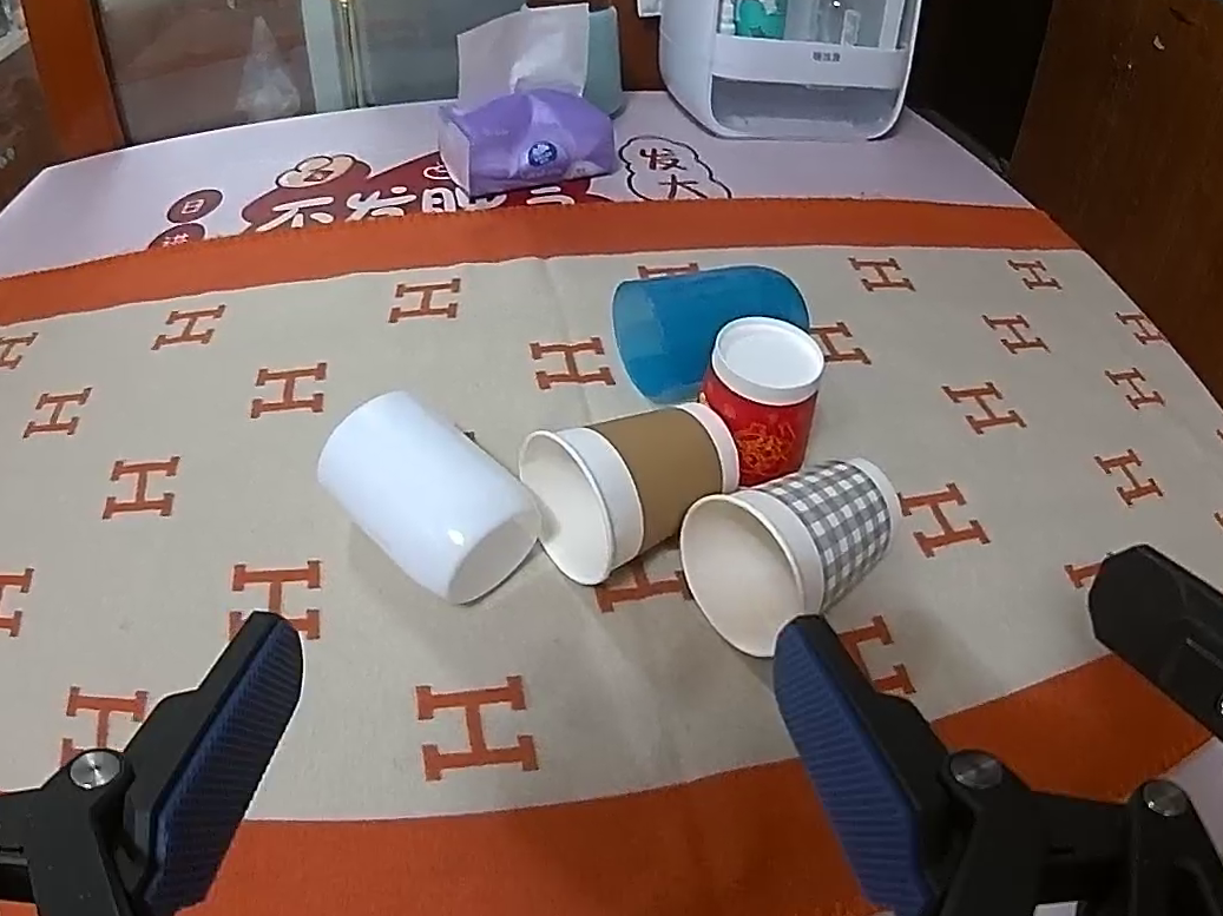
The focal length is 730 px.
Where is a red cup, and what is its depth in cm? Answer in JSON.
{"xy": [763, 407], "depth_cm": 32.1}
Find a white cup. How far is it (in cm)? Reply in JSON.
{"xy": [427, 511], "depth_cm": 30.1}
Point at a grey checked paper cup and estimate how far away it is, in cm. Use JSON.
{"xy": [790, 548], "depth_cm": 26.5}
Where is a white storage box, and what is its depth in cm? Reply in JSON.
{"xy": [784, 15], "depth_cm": 61.8}
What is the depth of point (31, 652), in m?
0.290
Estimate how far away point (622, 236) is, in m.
0.549
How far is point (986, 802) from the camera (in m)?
0.063
